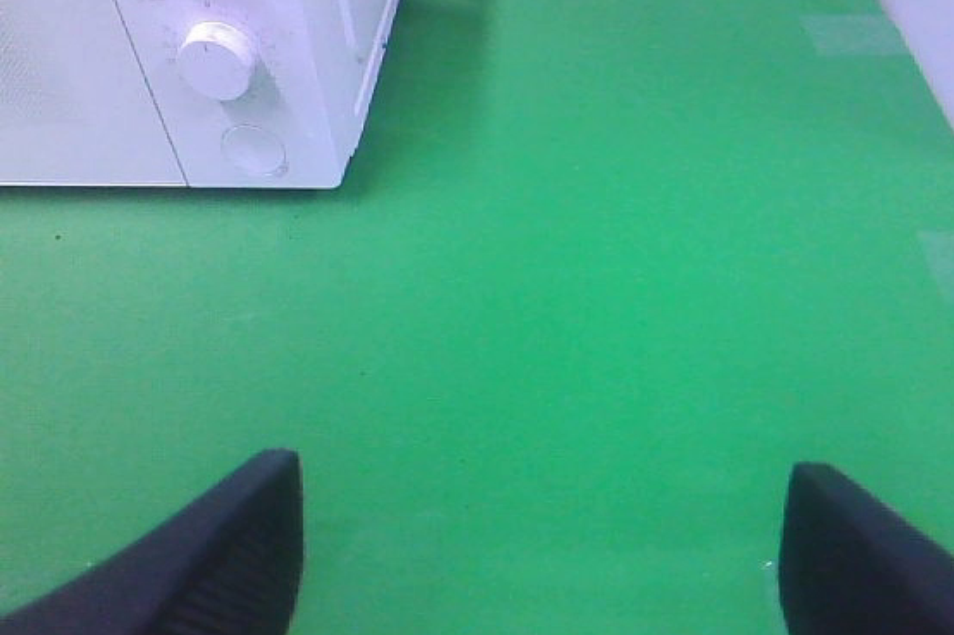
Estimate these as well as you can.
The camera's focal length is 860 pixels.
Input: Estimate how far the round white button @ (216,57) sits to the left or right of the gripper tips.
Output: 16.0 cm left.
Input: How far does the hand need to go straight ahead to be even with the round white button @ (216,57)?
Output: Approximately 34.8 cm.
